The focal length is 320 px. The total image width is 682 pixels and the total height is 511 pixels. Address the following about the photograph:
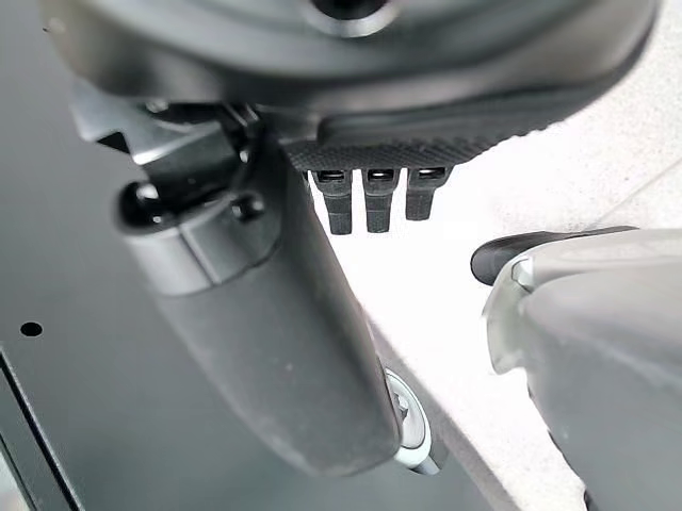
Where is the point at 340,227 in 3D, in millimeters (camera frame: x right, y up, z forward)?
(0, 19, 154)

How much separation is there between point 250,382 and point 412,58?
0.070 m

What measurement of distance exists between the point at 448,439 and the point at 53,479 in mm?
471

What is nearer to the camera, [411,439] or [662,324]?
[662,324]

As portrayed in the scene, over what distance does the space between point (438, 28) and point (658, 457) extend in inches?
7.23

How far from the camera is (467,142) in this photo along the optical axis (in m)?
0.069

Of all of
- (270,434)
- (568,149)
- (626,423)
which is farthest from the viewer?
(568,149)

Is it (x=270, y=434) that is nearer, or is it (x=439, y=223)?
(x=270, y=434)

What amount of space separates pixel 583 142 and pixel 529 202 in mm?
96

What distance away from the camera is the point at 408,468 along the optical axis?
17.10 inches

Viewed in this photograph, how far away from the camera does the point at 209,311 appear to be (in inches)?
2.50

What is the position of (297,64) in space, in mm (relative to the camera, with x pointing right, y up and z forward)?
(-6, 30, 48)

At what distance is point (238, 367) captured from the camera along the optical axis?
0.071 metres

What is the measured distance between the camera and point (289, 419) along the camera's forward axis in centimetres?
8.3

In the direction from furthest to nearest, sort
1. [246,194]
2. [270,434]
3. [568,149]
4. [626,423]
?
[568,149], [626,423], [270,434], [246,194]

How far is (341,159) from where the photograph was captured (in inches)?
2.98

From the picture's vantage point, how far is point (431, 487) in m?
0.436

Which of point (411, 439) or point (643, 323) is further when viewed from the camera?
point (411, 439)

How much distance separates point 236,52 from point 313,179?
59 millimetres

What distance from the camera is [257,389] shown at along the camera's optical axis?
0.075 metres

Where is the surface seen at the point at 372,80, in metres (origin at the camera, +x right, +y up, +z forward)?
(0.005, 0.028, 0.049)

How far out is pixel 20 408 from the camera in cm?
20.5
